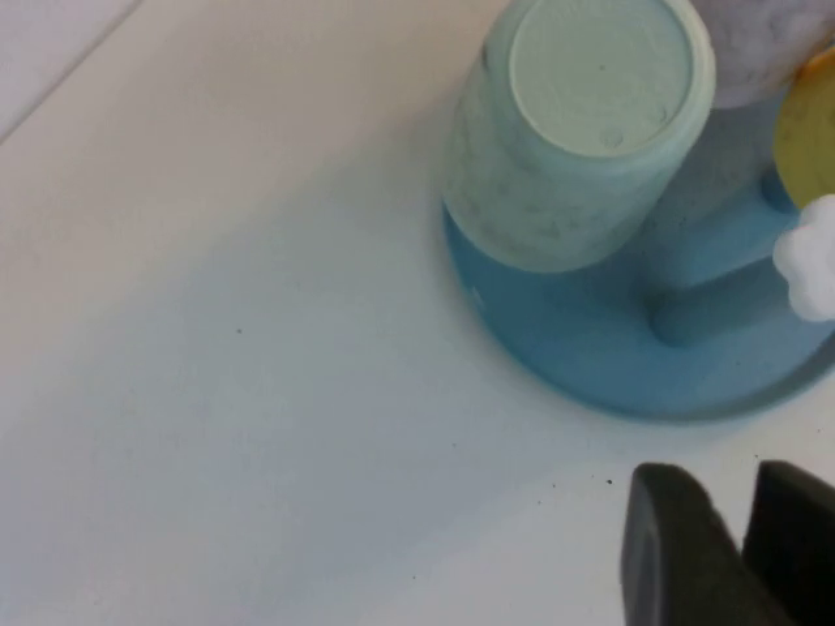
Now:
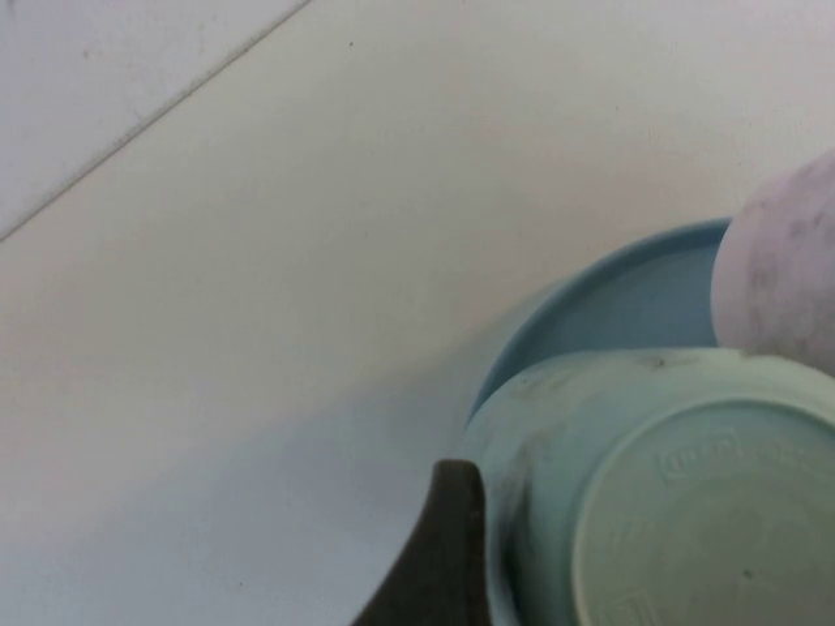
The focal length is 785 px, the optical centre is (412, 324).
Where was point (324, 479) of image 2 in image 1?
[347, 223]
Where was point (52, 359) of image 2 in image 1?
[130, 163]
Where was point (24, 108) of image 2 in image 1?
out of view
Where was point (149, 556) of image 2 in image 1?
[229, 293]
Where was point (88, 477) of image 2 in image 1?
[174, 245]
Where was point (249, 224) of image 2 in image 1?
[262, 43]
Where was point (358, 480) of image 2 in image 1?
[372, 220]
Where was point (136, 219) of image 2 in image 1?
[174, 51]
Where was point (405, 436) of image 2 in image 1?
[402, 184]
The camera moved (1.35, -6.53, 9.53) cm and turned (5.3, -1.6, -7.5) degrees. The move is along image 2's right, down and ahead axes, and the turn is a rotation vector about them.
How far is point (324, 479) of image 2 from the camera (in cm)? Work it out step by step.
Same point in image 1: (347, 223)
Lens distortion: small
Corrected for the turn = (347, 223) rotated by (-5.3, 1.6, 7.5) degrees = (378, 290)
Shift in y = 290 - 479 = -189 px
Pixels from centre = 290 - 324 = -34 px
Depth = (focal length * move down - pixels from centre * move ahead) / shift = (785 * (-6.53) - (-34) * 9.53) / (-189) = (-5126.05 - (-324.02)) / (-189) = -4802.03 / (-189) = 25.4 cm
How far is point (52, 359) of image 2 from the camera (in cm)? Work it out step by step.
Same point in image 1: (130, 163)
Lens distortion: small
Corrected for the turn = (130, 163) rotated by (-5.3, 1.6, 7.5) degrees = (177, 205)
Shift in y = 205 - 359 = -154 px
Pixels from centre = 205 - 324 = -119 px
Depth = (focal length * move down - pixels from centre * move ahead) / shift = (785 * (-6.53) - (-119) * 9.53) / (-154) = (-5126.05 - (-1134.07)) / (-154) = -3991.98 / (-154) = 25.9 cm
